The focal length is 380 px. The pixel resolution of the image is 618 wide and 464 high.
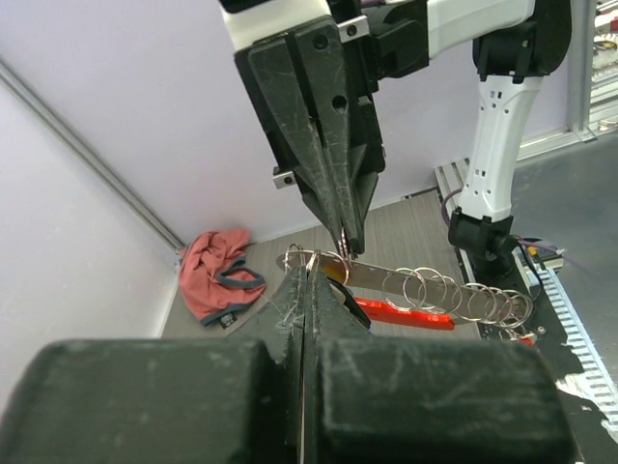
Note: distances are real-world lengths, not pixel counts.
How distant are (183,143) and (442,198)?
1.937ft

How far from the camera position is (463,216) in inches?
22.68

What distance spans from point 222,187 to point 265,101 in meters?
0.758

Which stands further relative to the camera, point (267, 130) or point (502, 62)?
point (502, 62)

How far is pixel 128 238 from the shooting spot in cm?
93.8

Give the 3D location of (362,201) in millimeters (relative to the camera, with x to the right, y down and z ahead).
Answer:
(33, -20, 235)

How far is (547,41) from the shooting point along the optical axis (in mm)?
420

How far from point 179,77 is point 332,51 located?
0.654 m

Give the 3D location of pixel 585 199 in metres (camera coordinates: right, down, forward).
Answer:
(0.491, -0.061, 0.665)

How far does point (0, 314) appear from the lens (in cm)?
63.6

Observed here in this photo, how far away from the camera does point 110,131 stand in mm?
842

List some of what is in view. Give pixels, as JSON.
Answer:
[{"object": "chain", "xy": [454, 290]}, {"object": "ring", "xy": [299, 260]}, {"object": "red tag", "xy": [407, 315]}]

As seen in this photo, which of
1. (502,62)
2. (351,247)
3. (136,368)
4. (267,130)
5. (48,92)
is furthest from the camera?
(48,92)

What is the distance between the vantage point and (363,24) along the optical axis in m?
0.209

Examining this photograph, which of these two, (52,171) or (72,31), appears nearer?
(72,31)

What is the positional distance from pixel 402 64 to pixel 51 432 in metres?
0.336

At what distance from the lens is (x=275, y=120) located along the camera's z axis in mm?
218

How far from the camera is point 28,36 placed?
0.699 meters
